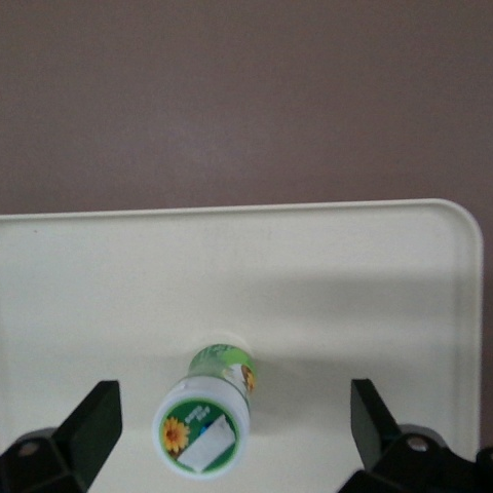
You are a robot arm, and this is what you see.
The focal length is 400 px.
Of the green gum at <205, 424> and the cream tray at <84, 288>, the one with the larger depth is the cream tray.
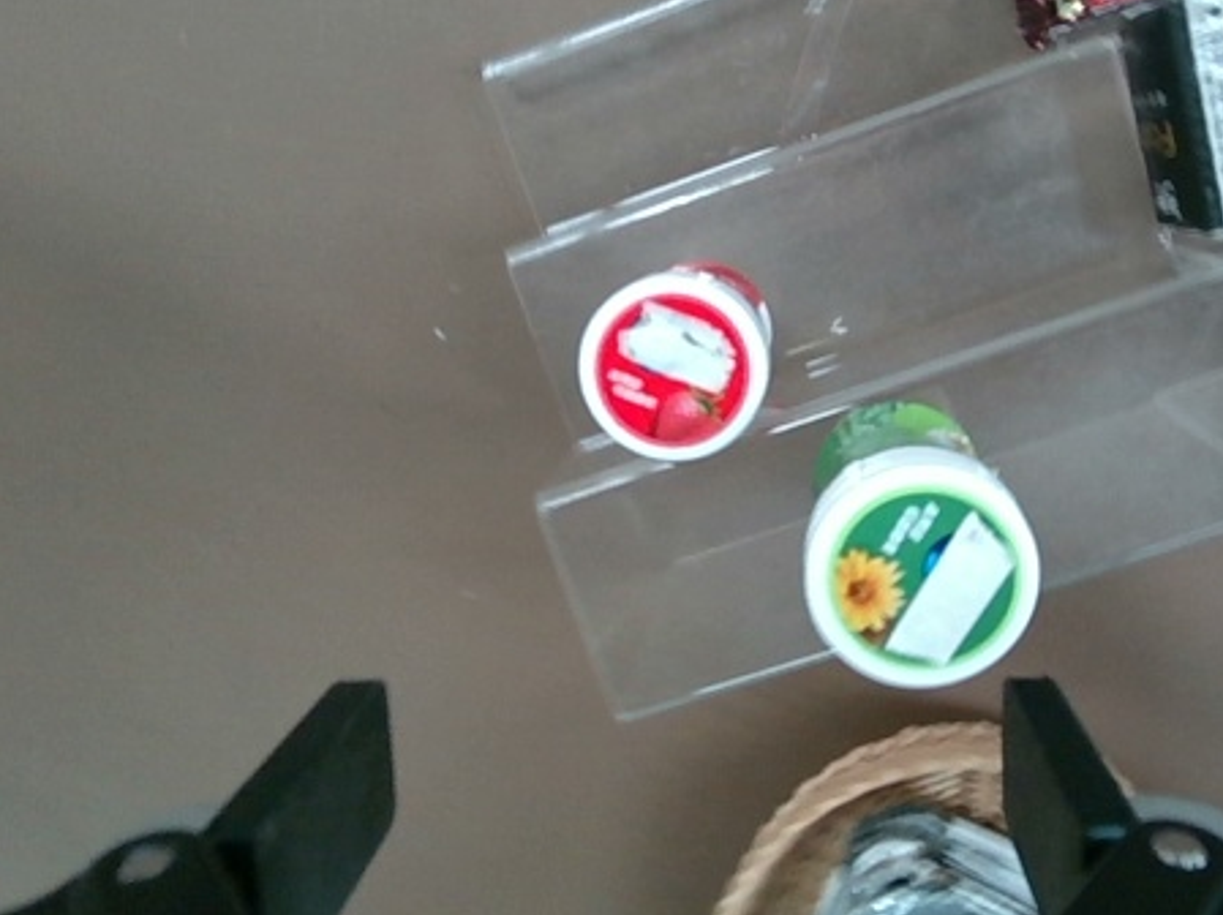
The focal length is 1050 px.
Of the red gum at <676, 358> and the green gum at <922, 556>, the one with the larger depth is the red gum.
